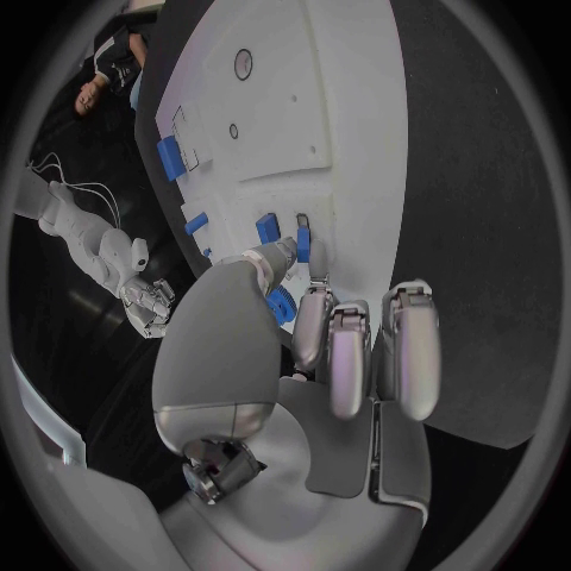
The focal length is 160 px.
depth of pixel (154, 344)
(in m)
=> Roughly 0.78 metres.
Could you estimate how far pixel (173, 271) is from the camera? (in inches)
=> Roughly 36 inches.
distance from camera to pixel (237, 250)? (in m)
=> Roughly 0.25 metres.
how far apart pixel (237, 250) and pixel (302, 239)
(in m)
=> Roughly 0.16 metres.
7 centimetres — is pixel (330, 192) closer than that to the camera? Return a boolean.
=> False
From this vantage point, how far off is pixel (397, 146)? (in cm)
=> Roughly 7 centimetres.
